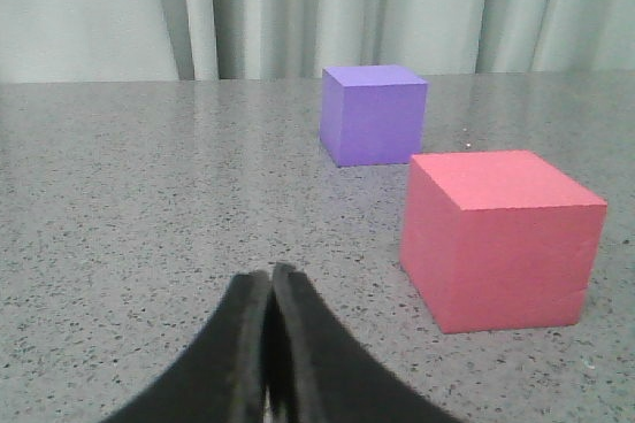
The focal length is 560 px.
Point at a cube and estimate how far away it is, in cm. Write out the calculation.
Position in the image: (500, 230)
Edge pixels: (402, 244), (599, 237)
Apparent size = sqrt((599 - 402)^2 + (244 - 237)^2) = 197 px
Physical size ≈ 8.5 cm
Distance from the camera = focal length * physical size / apparent size = 560 * 8.5 / 197 = 24.2 cm
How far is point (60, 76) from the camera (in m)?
0.628
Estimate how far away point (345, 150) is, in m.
0.402
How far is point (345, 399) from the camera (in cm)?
7.0
